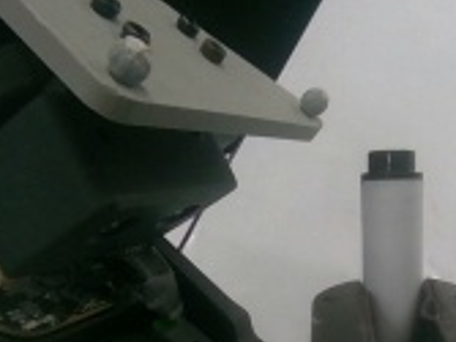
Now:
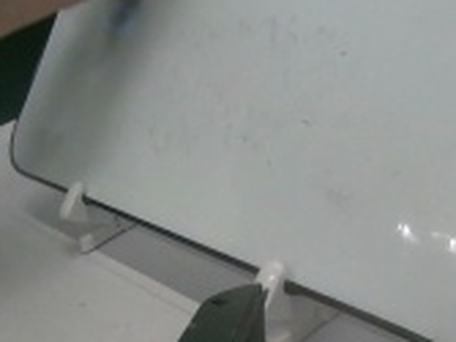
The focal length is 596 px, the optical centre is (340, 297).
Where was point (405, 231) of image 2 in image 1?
out of view
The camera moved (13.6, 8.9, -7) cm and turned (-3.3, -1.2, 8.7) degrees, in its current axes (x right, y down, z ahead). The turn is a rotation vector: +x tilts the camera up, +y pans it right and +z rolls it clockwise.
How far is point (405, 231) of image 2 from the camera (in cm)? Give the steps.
In image 1: out of view, so can't triangulate
Depth ≈ 20.7 cm
